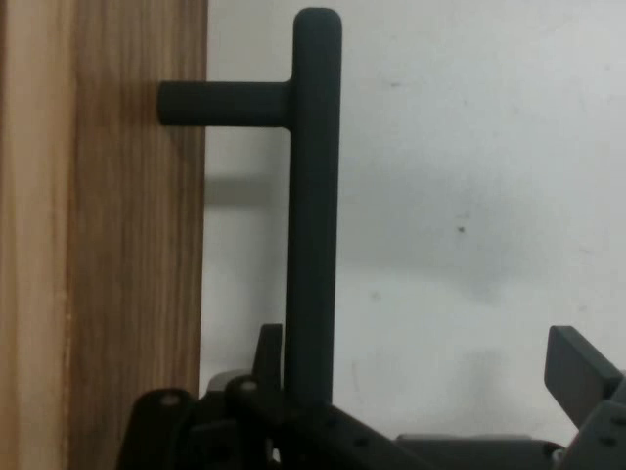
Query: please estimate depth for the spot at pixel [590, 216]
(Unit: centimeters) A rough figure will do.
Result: 23
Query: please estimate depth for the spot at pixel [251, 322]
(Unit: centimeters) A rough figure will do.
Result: 25
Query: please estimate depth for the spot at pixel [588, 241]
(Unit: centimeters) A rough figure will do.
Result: 23
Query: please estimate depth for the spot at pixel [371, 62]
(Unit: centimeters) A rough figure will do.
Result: 24
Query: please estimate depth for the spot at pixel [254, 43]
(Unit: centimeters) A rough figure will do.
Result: 25
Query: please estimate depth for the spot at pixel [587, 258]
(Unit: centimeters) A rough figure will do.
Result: 23
